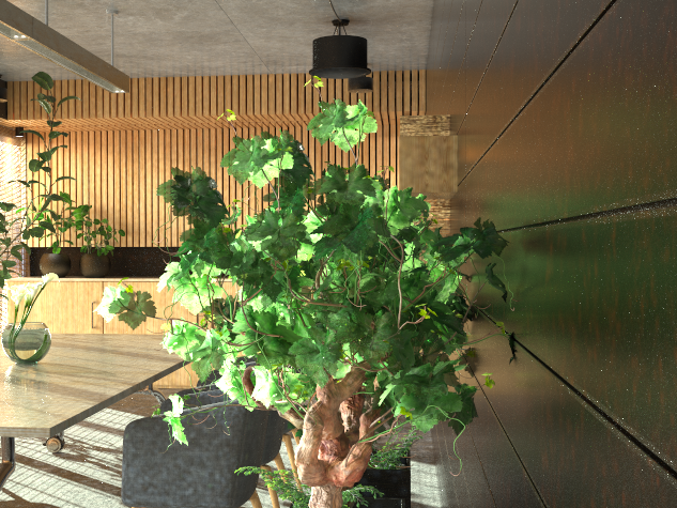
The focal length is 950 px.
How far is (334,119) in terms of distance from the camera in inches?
77.2

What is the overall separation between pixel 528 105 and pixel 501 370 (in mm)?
722

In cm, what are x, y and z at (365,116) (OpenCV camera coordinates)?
(6, -29, 202)

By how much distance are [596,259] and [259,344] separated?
942mm

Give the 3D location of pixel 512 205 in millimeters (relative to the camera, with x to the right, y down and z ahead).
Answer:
(351, -97, 1946)

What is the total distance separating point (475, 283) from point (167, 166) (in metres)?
8.88

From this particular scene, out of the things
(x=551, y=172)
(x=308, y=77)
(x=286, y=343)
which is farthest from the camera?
(x=308, y=77)

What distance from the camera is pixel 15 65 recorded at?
951 cm

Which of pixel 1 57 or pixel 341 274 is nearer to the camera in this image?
pixel 341 274

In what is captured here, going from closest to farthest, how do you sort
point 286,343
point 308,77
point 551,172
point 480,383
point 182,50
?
1. point 551,172
2. point 286,343
3. point 480,383
4. point 182,50
5. point 308,77

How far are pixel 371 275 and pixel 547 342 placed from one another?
525mm

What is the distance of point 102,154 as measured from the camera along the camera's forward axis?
37.7ft

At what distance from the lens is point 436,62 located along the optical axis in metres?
6.61

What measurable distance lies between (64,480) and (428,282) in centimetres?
495

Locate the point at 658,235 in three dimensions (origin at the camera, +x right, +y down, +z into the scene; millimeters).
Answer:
(273, -16, 834)

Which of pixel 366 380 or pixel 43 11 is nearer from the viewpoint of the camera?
pixel 366 380

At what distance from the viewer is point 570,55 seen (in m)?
1.27

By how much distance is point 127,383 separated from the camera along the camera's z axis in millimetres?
4796

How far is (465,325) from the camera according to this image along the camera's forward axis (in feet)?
11.4

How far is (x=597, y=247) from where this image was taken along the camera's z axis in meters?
1.10

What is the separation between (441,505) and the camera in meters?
5.88

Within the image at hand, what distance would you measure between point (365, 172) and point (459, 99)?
2123 mm

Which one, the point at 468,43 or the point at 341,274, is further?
the point at 468,43
